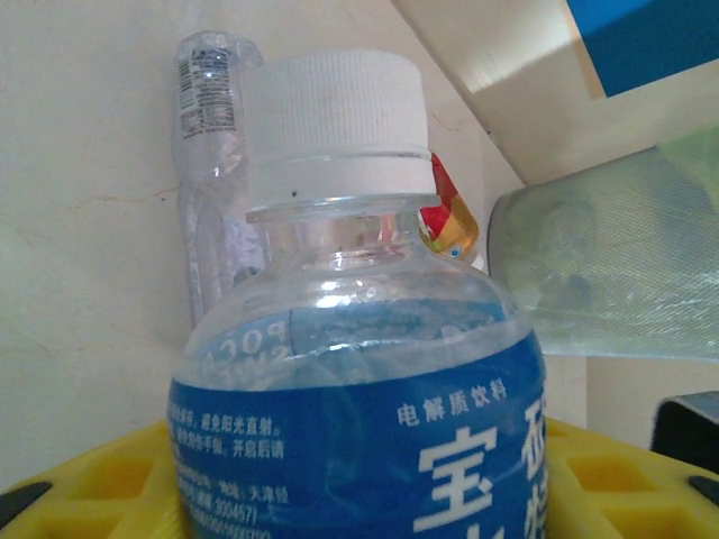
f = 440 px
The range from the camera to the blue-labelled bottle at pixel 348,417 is 5 cm.
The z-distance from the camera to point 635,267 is 40 cm.
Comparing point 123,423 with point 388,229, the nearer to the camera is point 388,229.
